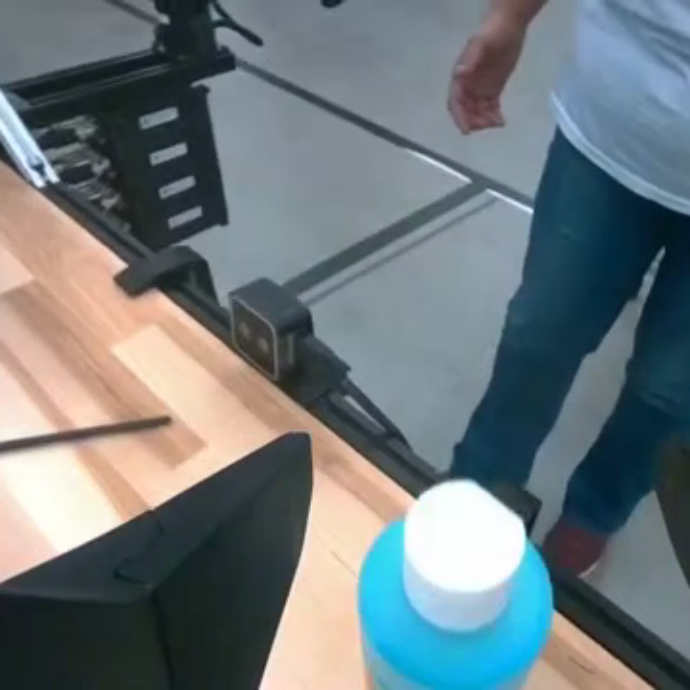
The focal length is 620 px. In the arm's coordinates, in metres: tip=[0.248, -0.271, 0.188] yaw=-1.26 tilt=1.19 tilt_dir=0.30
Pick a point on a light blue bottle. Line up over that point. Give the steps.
Light blue bottle: pixel (455, 595)
Spot straight below the gripper: (483, 560)
Gap right in the image ≈ -0.006 m
Gap up in the image ≈ -0.005 m
Image right, in the arm's axes = (cos(yaw), sin(yaw)) = (cos(-1.26), sin(-1.26)) = (0.306, -0.952)
Image up, in the arm's axes = (-sin(yaw), cos(yaw)) = (0.952, 0.306)
Move = gap right · image right + gap up · image up = -0.006 · (0.306, -0.952) + (-0.005) · (0.952, 0.306) = (-0.007, 0.004) m
Goal = tip + move = (0.248, -0.271) + (-0.007, 0.004) = (0.241, -0.267) m
Distance to move = √((-0.007)² + 0.004²) = 0.008 m
Lined up before moving (within 0.02 m)? 0.008 < 0.02, so yes
